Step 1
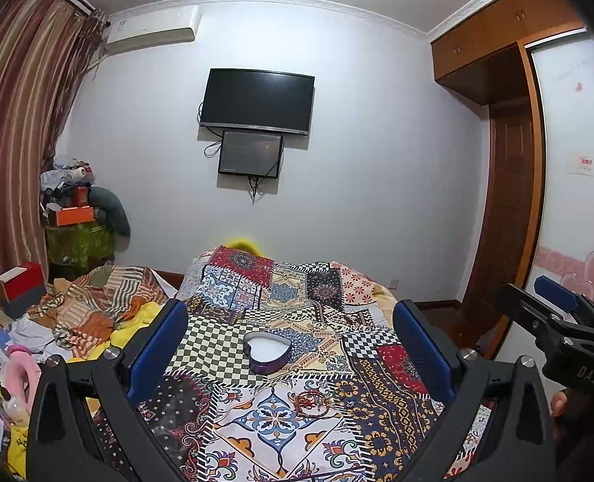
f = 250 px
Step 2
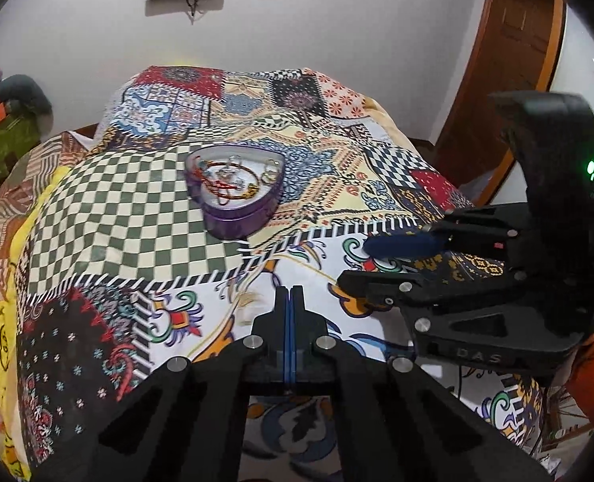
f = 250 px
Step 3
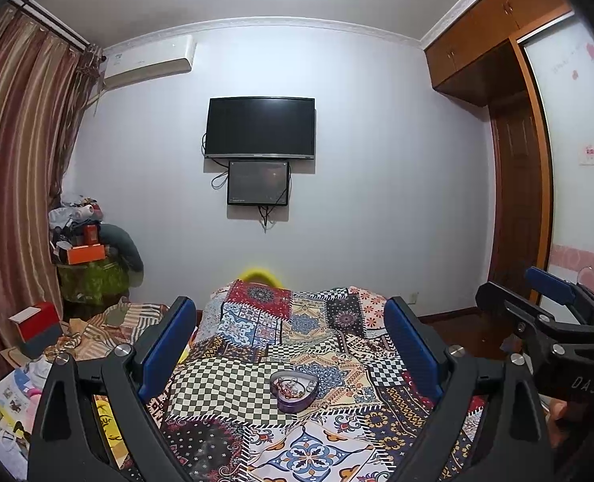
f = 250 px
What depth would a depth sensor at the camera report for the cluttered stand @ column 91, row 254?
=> It's about 112 centimeters away.
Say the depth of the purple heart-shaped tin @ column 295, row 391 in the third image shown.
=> Its depth is about 41 centimeters.
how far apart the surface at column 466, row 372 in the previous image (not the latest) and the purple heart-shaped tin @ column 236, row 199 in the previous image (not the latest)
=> It's about 21 centimeters.
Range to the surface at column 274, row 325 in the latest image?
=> About 80 centimeters.
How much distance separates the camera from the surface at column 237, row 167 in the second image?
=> 23 centimeters from the camera.
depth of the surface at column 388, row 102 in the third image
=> Approximately 156 centimeters.
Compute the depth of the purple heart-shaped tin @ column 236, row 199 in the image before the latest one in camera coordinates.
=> Around 19 centimeters.
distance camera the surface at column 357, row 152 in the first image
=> 161 centimeters, roughly.
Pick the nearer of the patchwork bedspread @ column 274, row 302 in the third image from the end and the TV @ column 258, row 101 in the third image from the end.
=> That's the patchwork bedspread.
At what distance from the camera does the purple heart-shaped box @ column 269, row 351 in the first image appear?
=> Maybe 45 centimeters.
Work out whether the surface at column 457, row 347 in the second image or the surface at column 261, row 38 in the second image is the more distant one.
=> I think the surface at column 261, row 38 in the second image.
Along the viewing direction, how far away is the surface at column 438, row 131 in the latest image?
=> It's roughly 163 centimeters from the lens.
